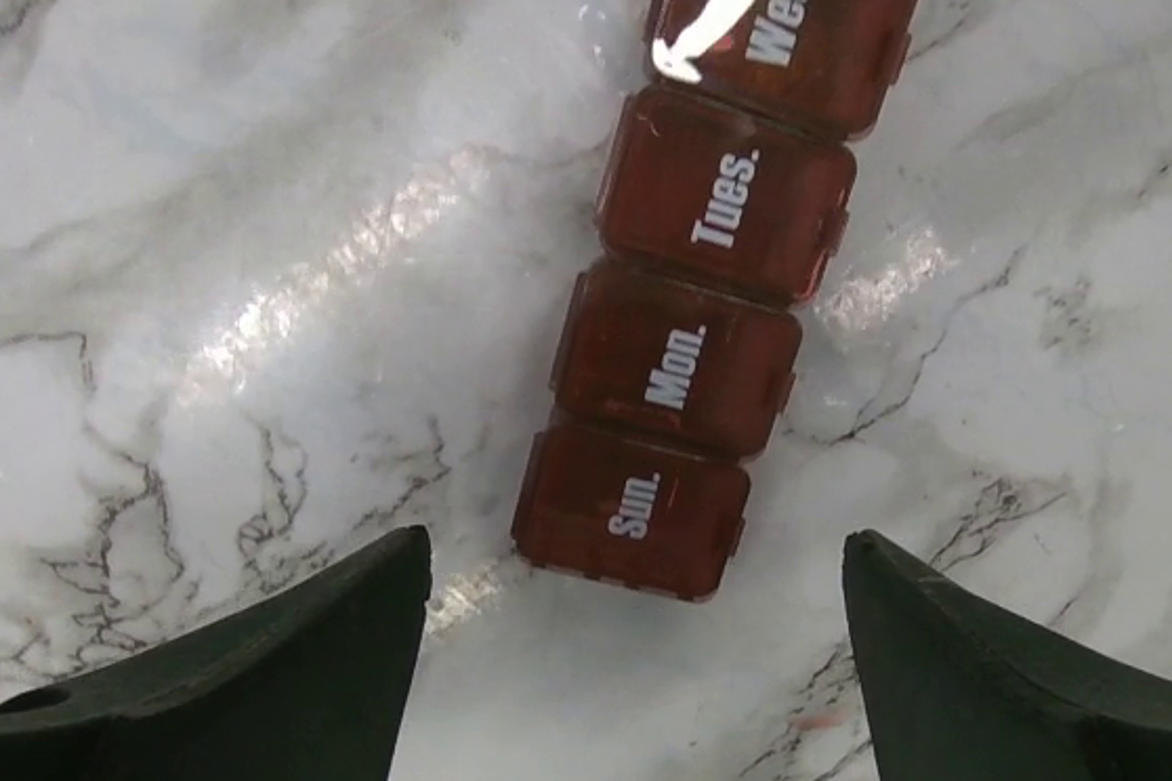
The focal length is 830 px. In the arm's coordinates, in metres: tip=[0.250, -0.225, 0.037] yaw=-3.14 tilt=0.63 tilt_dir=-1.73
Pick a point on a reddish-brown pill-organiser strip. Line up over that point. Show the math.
Reddish-brown pill-organiser strip: at (731, 171)
Where the gripper would land: (634, 551)
Error right in the image ~ 0.017 m
Error up in the image ~ 0.065 m
Image right, in the arm's axes = (cos(yaw), sin(yaw)) = (cos(-3.14), sin(-3.14)) = (-1.000, -0.002)
Image up, in the arm's axes = (-sin(yaw), cos(yaw)) = (0.002, -1.000)
Move = error right * image right + error up * image up = 0.017 * (-1.000, -0.002) + 0.065 * (0.002, -1.000) = (-0.017, -0.065) m
Target = tip + move = (0.250, -0.225) + (-0.017, -0.065) = (0.233, -0.290) m
Length of the move = sqrt((-0.017)**2 + (-0.065)**2) = 0.067 m
Lined up to begin with (within 0.02 m)? 0.067 >= 0.02, so no
